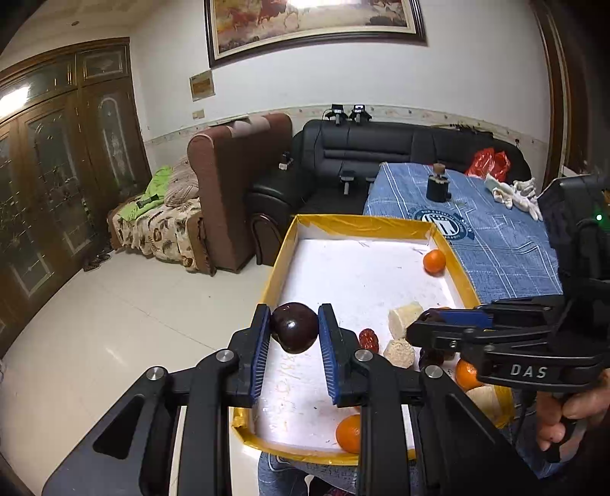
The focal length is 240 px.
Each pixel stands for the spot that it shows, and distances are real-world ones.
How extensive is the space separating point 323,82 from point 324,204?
1065 mm

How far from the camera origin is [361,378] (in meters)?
0.07

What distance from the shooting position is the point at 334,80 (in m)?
1.47

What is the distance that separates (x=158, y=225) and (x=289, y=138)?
1232 mm

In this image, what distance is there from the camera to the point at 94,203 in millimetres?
1943

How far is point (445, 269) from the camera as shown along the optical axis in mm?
282

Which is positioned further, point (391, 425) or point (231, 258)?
point (231, 258)

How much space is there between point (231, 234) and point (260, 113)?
1216 millimetres

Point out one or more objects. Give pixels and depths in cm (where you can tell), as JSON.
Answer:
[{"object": "red date", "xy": [368, 339], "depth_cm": 20.3}, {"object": "tray", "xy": [365, 225], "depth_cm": 36.0}, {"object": "brown armchair", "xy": [236, 183], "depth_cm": 130.3}, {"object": "black sofa", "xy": [400, 152], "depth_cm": 137.5}, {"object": "dark plum", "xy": [294, 327], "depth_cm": 11.5}, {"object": "counter", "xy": [507, 244]}]

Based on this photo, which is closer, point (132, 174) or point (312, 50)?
point (312, 50)

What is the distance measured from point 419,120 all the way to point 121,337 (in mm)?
2567

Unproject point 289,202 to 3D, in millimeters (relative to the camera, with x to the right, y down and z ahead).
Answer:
(-20, -274, 1314)

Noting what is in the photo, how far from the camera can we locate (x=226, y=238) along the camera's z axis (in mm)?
1383

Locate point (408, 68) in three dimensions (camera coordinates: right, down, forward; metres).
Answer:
(0.866, -1.360, 1.203)

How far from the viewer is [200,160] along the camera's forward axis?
112.4 centimetres

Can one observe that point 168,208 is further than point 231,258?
Yes

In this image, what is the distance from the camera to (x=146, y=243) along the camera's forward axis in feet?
5.61

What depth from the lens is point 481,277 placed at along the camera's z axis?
0.28 m
